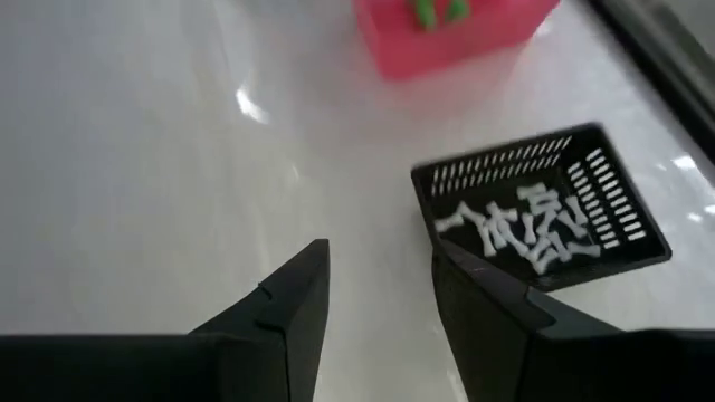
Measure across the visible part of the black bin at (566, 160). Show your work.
Actual span ~ 11.2 cm
Edge pixels: (523, 140), (559, 287)
Span in pixels = sqrt((559 - 523)**2 + (287 - 140)**2) = 151 px
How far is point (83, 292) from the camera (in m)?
0.310
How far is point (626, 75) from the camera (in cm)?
35.3
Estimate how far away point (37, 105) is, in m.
0.375
